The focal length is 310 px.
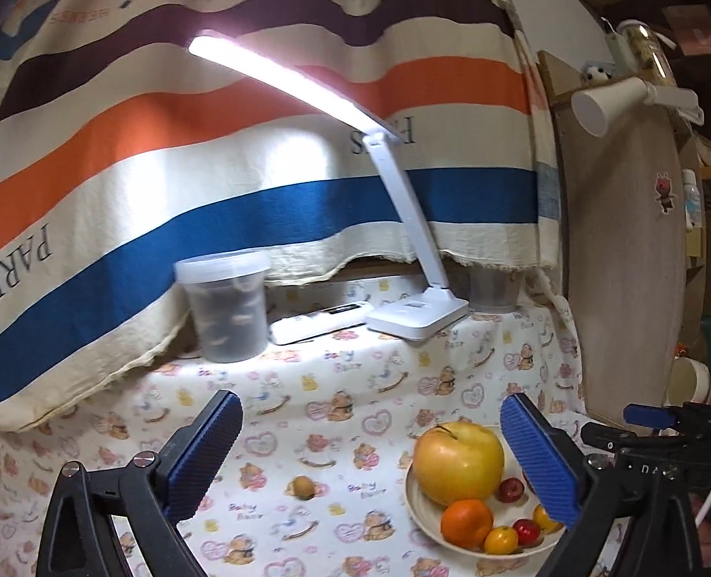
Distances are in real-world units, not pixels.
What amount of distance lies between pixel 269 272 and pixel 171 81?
0.259m

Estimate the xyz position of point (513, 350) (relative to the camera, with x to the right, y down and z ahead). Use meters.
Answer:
(0.216, 0.084, 0.378)

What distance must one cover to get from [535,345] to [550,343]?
0.148ft

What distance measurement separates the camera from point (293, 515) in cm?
24.3

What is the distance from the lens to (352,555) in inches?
7.57

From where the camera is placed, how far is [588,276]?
1.191 feet

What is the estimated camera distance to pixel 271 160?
1.013ft

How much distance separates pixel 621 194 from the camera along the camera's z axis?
285 mm

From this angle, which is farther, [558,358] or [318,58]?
[558,358]

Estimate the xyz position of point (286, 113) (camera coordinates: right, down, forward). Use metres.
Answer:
(-0.077, -0.192, 0.294)

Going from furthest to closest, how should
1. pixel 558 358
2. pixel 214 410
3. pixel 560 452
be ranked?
pixel 558 358
pixel 214 410
pixel 560 452

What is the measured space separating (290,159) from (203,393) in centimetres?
25.9

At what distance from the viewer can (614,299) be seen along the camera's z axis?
318 millimetres

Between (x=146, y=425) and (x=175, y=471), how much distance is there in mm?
283

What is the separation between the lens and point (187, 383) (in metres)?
0.268

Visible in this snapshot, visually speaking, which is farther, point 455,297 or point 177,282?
point 455,297

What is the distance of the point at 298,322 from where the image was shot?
0.355m

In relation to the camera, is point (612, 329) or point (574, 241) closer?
point (612, 329)

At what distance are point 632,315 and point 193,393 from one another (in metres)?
0.540

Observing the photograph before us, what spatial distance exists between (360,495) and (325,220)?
0.302 metres

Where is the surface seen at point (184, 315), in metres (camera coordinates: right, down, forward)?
(-0.191, 0.027, 0.306)

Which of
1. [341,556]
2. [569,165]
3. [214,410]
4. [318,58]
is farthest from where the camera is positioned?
[569,165]

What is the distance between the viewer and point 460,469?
0.711 feet
